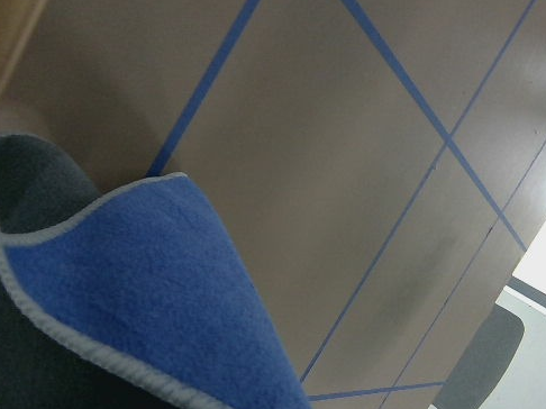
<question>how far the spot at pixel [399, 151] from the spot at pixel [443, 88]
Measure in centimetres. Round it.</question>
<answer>9 cm.</answer>
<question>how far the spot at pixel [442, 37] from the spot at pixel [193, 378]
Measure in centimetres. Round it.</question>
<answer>47 cm.</answer>
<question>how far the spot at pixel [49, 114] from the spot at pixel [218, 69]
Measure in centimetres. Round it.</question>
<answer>11 cm.</answer>
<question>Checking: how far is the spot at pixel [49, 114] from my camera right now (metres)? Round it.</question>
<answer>0.28 m.</answer>
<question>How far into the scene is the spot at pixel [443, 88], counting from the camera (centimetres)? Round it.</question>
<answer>58 cm.</answer>
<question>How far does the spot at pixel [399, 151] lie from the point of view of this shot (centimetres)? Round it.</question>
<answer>58 cm.</answer>
